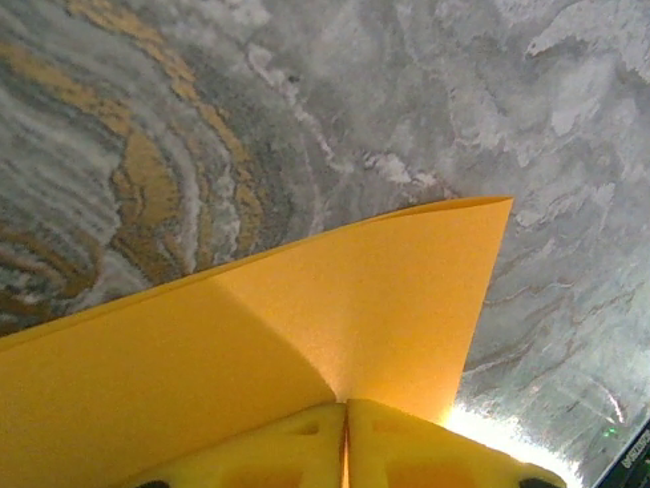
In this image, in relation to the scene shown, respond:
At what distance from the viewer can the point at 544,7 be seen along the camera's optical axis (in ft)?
0.276

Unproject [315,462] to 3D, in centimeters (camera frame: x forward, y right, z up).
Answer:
(6.9, -0.1, -2.9)

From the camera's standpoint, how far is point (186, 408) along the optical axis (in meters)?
0.067

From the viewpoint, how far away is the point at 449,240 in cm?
9.2

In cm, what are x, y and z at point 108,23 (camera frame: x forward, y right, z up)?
(4.3, -1.8, 1.9)

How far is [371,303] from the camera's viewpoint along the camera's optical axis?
0.084 m

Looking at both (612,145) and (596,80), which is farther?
(612,145)

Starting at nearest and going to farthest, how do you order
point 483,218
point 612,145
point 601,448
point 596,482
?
point 483,218, point 612,145, point 601,448, point 596,482

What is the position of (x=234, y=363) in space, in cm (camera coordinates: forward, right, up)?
(6.9, -1.2, -1.6)

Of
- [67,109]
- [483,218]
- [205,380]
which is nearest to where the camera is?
[67,109]

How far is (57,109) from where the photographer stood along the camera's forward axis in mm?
44

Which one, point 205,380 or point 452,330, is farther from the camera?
point 452,330

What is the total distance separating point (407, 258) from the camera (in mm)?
86

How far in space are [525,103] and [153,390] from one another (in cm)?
7.7

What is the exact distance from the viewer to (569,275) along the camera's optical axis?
145 mm

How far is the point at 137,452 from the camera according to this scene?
0.065 metres

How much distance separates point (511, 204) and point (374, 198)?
0.136 ft

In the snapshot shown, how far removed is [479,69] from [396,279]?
3.6 cm

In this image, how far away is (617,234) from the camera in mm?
159

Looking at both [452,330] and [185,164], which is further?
[452,330]
